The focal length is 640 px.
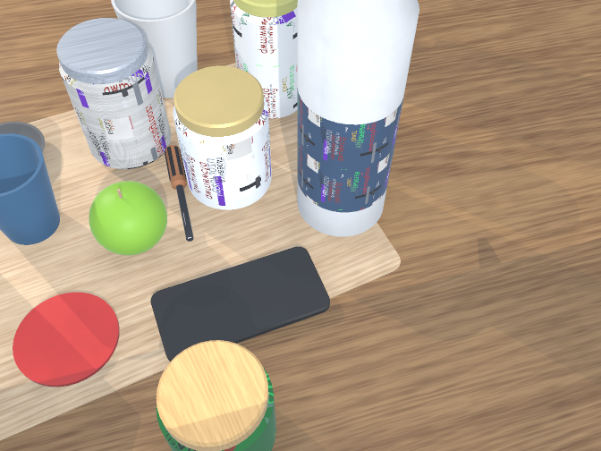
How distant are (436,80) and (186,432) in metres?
0.514

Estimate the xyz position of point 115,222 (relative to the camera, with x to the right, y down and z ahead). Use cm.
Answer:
(-15.9, -0.3, 56.0)

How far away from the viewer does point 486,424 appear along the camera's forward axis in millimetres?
514

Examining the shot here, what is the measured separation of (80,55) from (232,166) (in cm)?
16.5

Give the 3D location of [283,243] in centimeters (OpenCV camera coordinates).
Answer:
(-1.7, 1.8, 61.6)

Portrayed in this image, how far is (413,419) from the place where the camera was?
517mm

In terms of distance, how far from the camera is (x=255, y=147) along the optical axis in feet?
1.894

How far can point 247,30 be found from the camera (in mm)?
616

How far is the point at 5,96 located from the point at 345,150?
0.430 m

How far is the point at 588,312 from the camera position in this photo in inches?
22.59

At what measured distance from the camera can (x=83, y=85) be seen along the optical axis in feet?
1.889

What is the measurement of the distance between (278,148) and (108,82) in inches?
7.50

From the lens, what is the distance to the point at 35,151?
1.899ft

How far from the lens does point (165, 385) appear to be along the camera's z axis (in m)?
0.436

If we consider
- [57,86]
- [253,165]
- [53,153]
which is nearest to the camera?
[253,165]

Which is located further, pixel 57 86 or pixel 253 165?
pixel 57 86

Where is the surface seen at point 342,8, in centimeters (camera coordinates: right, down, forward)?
(2.8, -14.5, 42.3)

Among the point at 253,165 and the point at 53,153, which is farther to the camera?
the point at 53,153

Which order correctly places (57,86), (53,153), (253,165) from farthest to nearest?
(57,86)
(53,153)
(253,165)

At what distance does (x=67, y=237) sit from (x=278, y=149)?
0.229 metres

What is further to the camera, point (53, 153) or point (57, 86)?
point (57, 86)

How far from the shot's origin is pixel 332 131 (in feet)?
1.656

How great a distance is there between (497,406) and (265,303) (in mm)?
217
